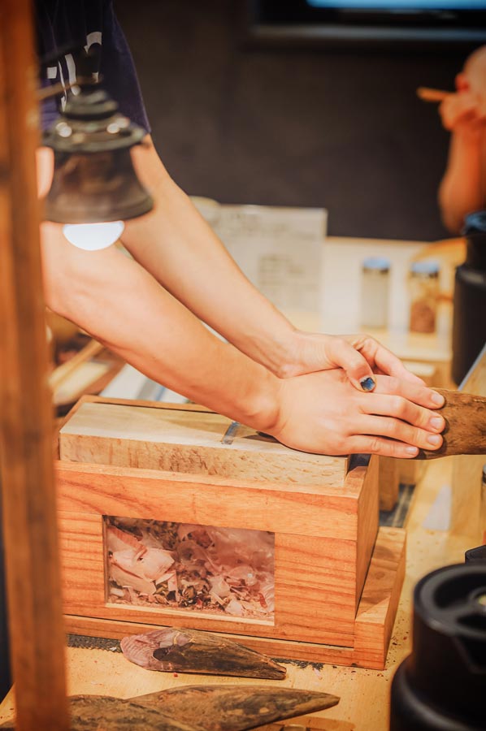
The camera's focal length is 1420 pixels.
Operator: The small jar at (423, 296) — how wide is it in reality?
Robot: Close to 0.04 m.
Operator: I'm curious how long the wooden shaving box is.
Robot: Probably 0.34 m.
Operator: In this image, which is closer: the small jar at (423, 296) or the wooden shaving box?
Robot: Going with the wooden shaving box.
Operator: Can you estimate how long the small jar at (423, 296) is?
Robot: I'd guess 0.10 m.
